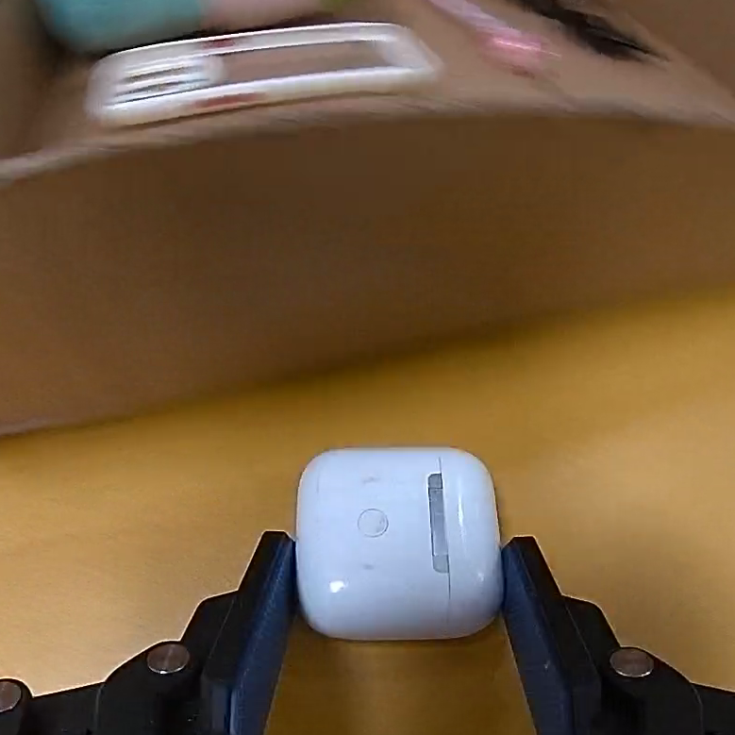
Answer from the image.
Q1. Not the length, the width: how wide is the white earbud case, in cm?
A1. The white earbud case measures 4.0 cm across.

